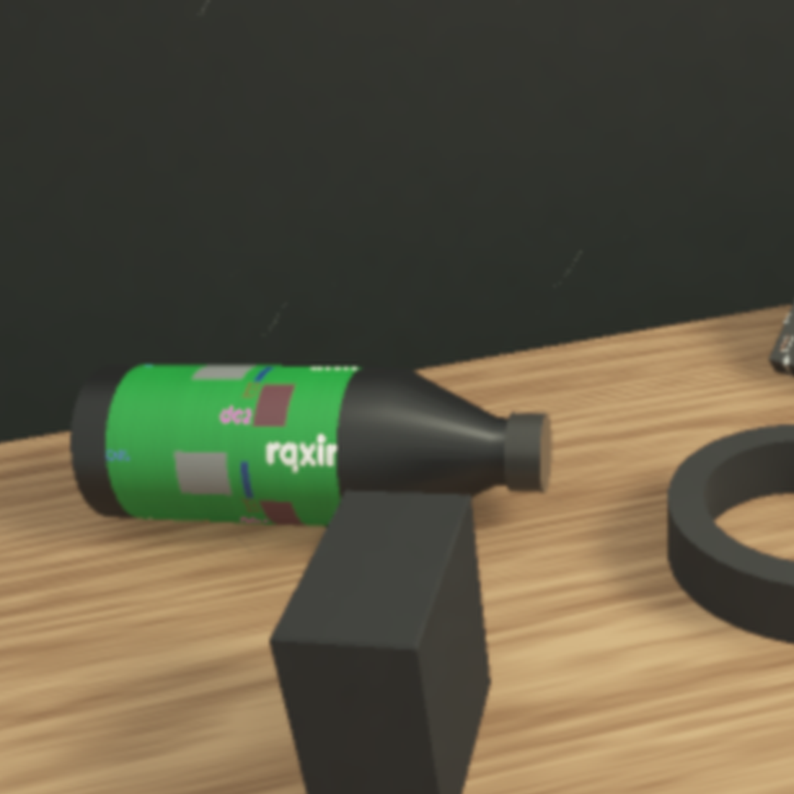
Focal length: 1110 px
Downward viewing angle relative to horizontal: 28 degrees
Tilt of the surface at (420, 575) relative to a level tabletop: 0 degrees
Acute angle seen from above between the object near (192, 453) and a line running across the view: 15 degrees
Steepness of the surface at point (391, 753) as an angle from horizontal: 90 degrees
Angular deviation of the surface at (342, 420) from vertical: 51 degrees
